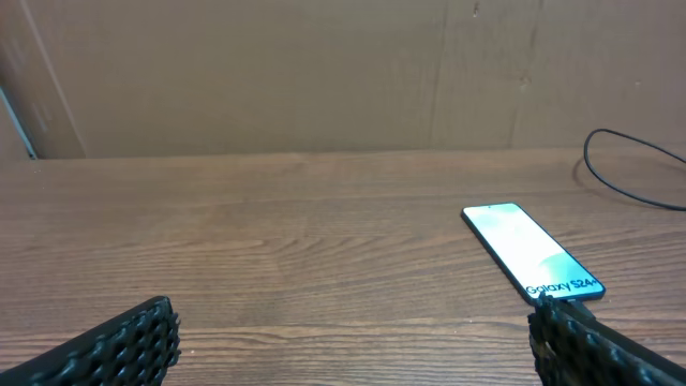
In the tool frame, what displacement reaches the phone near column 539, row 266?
Right by 19.5 cm, then down by 14.4 cm, then forward by 20.7 cm.
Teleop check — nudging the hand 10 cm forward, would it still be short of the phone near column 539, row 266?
Yep.
